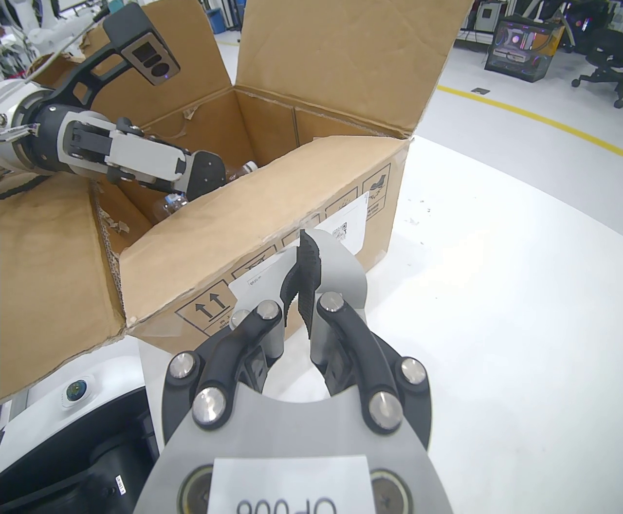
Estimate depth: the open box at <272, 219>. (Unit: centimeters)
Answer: I'd say 15.4 cm.
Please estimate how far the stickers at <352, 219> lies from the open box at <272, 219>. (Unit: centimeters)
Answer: 7.0 cm
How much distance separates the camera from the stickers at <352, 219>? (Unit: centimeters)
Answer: Roughly 18.9 cm.
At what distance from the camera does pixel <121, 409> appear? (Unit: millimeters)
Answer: It's 526 mm away.
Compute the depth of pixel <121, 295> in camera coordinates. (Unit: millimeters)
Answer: Approximately 142 mm.
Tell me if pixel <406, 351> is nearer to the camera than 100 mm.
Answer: nope
